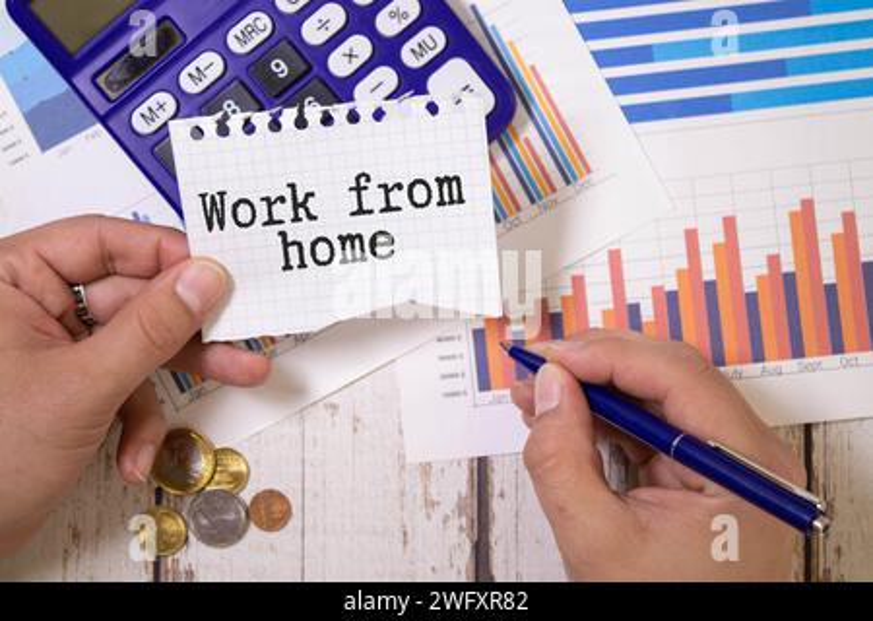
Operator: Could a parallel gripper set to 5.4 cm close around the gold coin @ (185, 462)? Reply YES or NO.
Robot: YES.
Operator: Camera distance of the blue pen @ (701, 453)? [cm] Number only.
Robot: 45.6
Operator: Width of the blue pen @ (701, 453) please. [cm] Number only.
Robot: 1.0
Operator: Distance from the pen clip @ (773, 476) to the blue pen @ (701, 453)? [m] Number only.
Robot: 0.025
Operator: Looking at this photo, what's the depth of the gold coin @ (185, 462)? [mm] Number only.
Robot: 529
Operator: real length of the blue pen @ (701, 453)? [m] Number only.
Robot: 0.122
